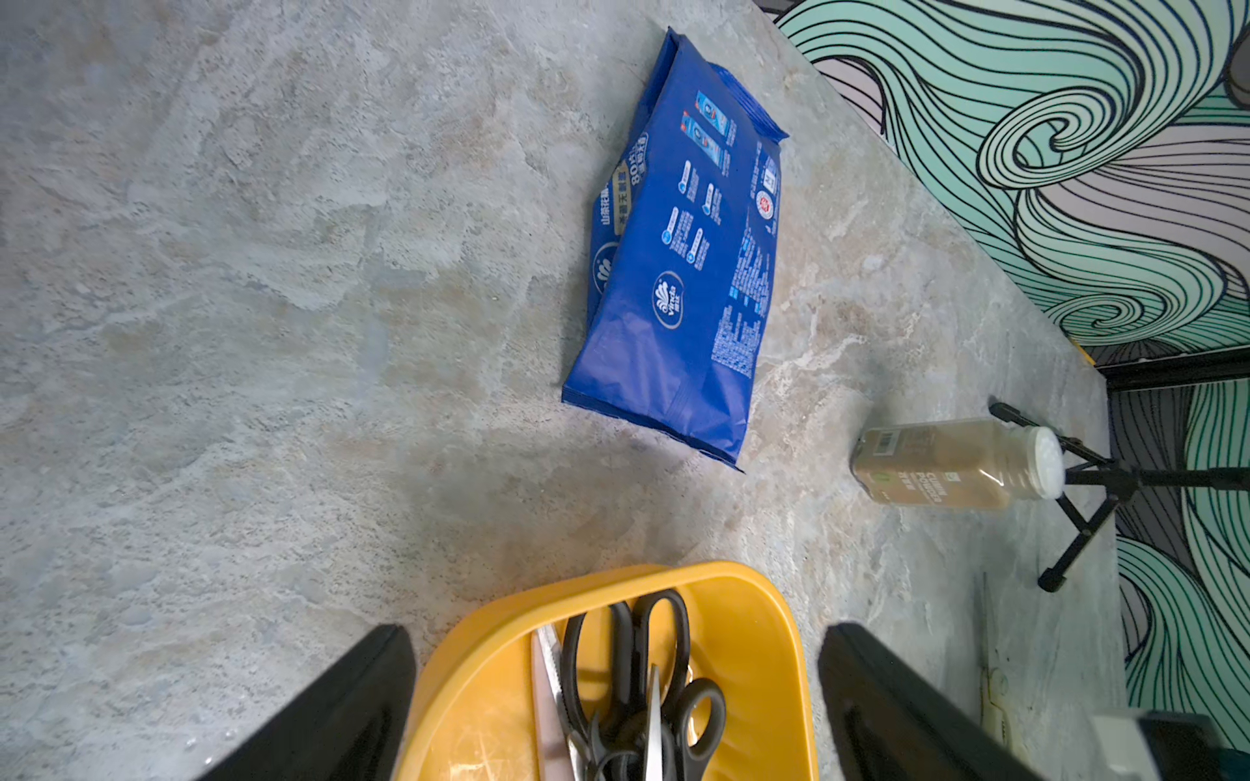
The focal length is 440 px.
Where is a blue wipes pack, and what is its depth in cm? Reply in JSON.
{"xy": [683, 226], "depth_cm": 22.8}
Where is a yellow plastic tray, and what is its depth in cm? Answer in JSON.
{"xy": [471, 720], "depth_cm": 18.2}
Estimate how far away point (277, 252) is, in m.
0.173
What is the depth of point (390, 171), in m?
0.197
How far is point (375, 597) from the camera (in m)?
0.174
